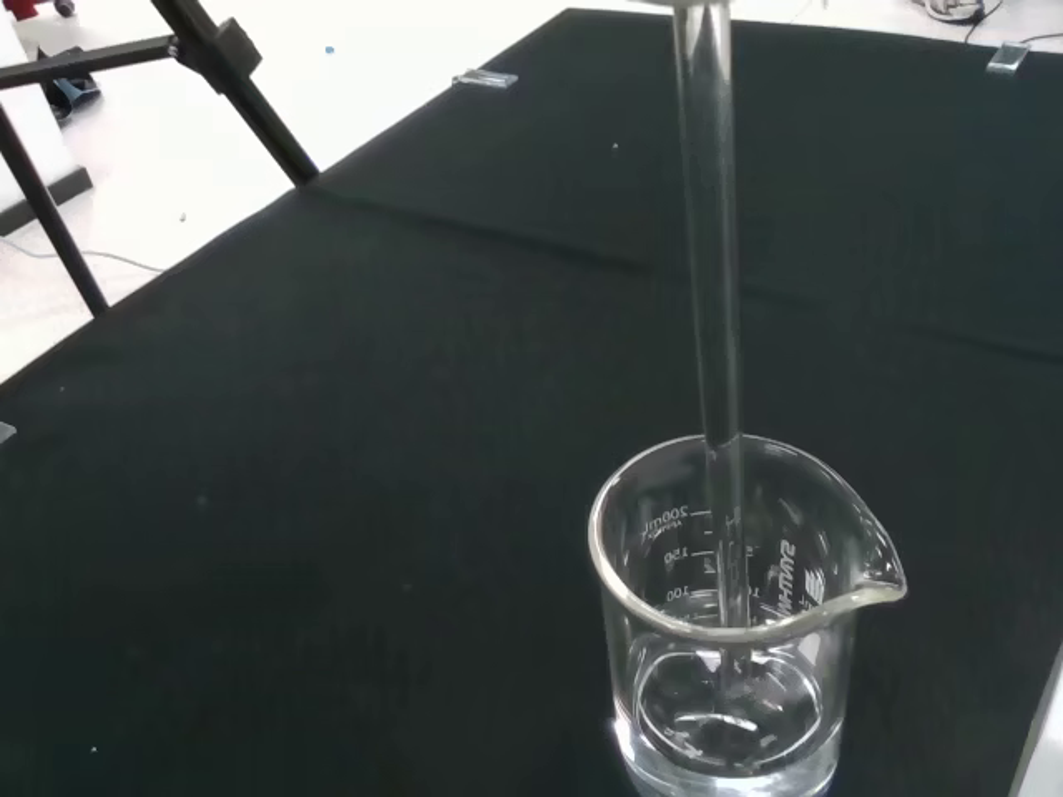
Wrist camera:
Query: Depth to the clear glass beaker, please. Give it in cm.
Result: 27.2 cm.
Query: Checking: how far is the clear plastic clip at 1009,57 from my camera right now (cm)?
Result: 67.2 cm.
